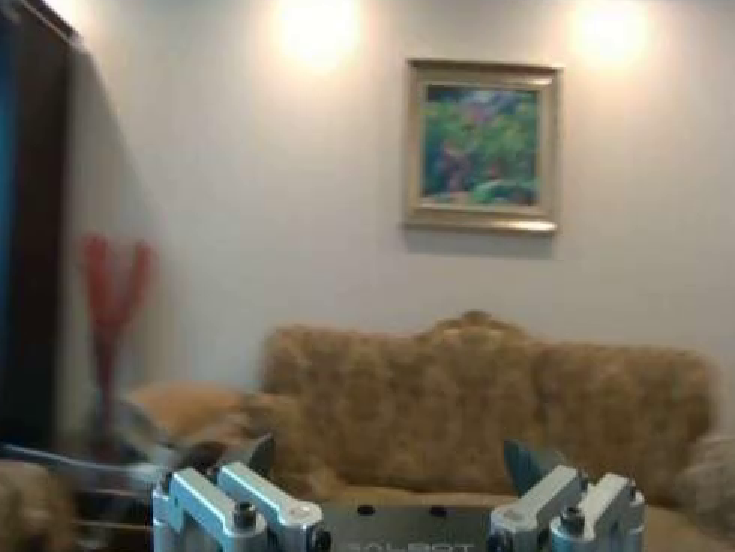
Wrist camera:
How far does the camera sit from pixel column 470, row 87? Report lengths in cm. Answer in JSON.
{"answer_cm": 249.0}
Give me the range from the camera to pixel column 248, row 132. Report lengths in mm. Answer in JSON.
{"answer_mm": 2561}
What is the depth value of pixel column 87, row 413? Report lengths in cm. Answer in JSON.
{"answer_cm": 230.4}
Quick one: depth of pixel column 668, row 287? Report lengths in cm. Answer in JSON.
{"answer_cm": 240.9}
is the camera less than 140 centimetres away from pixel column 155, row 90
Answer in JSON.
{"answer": false}
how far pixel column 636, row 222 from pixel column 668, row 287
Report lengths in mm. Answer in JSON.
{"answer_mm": 284}
